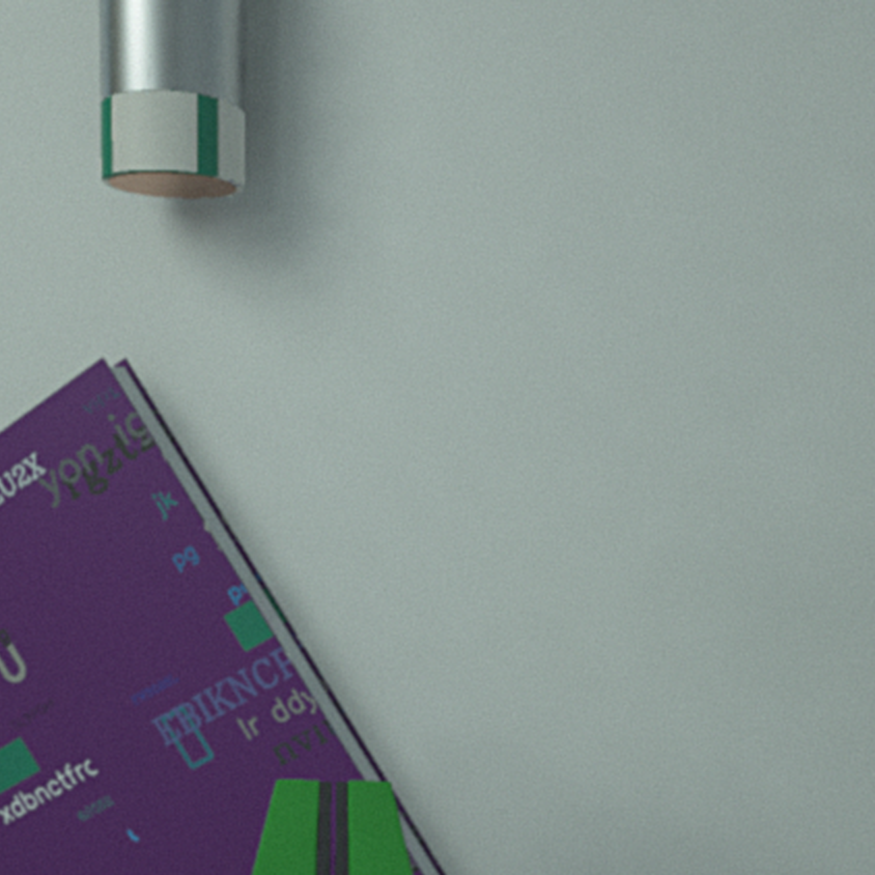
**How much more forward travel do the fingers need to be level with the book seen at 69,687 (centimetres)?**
7.5cm

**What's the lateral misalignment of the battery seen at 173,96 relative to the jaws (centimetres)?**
Left by 3.5cm

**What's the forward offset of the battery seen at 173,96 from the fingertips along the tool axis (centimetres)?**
6.6cm

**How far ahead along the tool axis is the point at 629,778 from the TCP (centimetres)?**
5.7cm

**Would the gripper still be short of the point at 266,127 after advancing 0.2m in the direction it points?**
No

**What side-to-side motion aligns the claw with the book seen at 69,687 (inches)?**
Left by 2.8in

